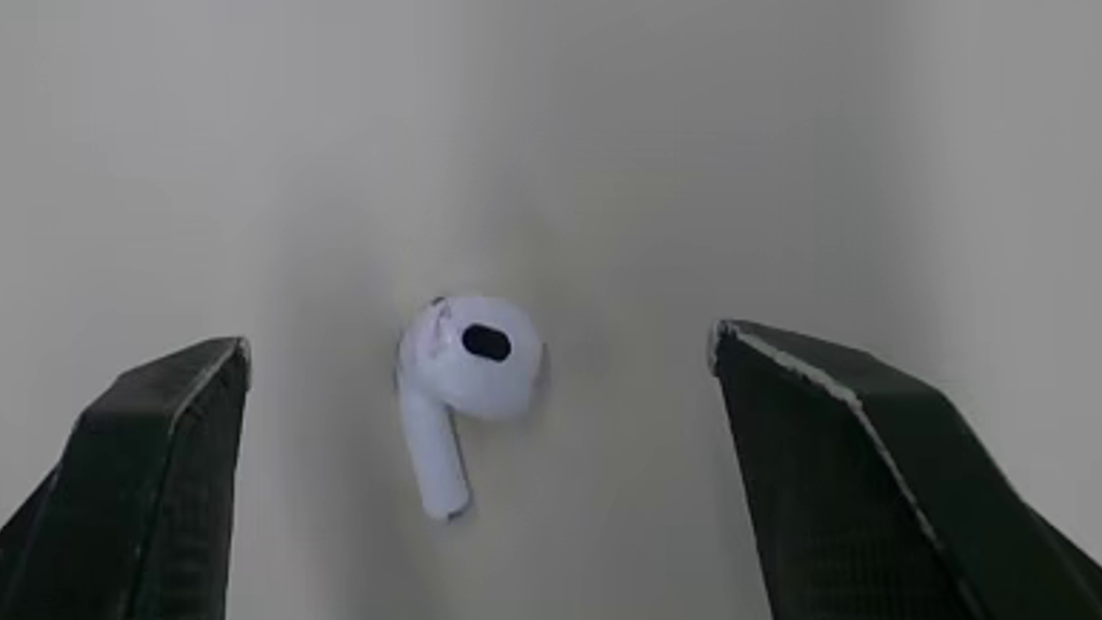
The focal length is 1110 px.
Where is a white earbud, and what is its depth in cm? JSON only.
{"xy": [469, 352], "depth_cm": 13.6}
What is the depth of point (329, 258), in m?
0.138
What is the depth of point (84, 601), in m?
0.063
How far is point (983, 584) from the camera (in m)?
0.062
